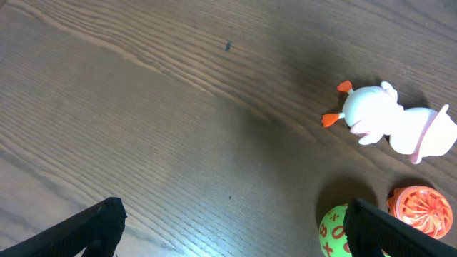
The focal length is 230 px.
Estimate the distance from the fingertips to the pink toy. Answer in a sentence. It measures 23.4 cm.
